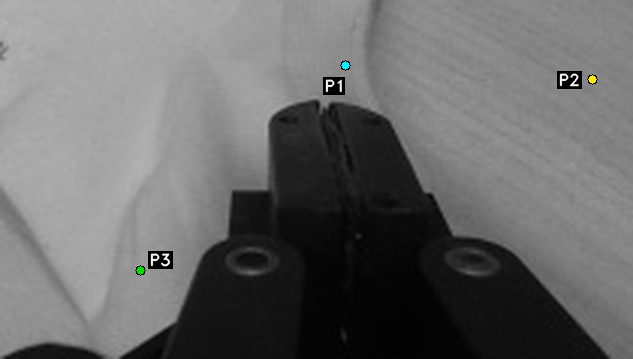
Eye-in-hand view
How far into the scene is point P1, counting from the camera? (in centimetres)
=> 10.0 centimetres
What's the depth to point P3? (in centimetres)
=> 9.4 centimetres
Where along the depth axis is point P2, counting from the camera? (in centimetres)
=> 12.1 centimetres
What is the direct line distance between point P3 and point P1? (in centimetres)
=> 4.3 centimetres
